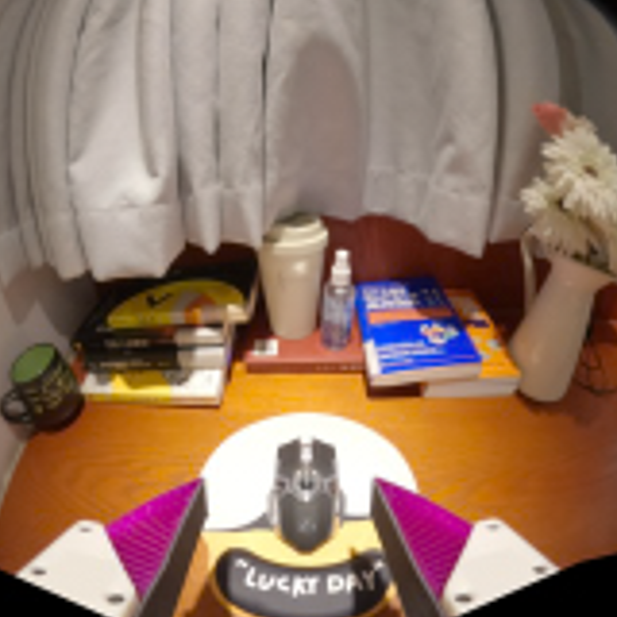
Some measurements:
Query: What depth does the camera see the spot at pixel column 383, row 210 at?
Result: about 474 mm
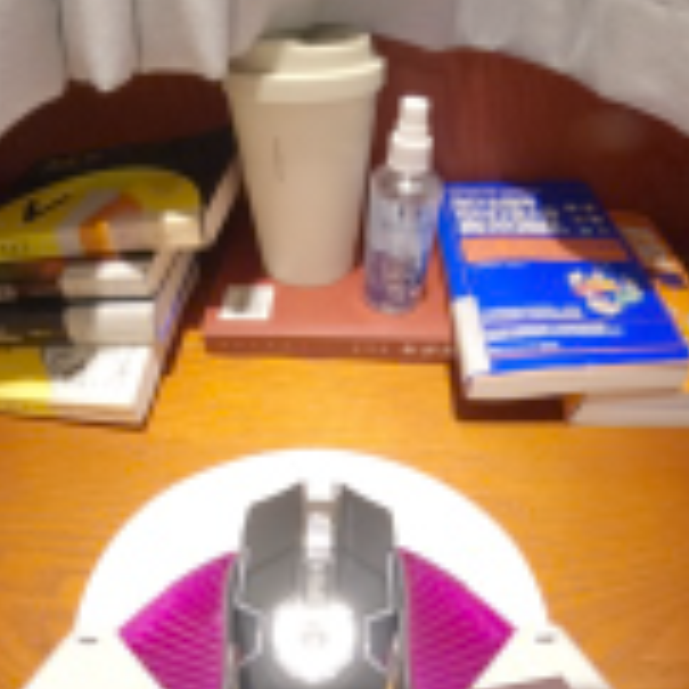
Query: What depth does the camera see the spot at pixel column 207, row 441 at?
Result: about 281 mm
